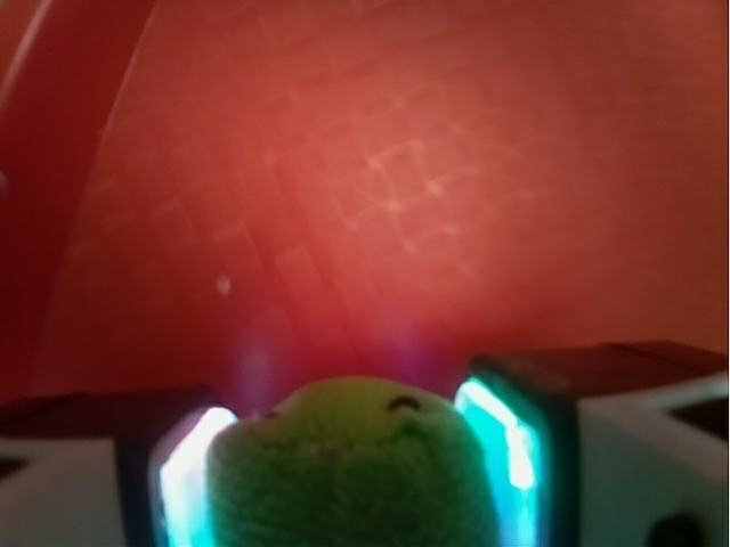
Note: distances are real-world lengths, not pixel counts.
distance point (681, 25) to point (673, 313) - 8.2 cm
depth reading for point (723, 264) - 9.6 cm
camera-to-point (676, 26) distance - 9.1 cm
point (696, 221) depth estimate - 9.5 cm
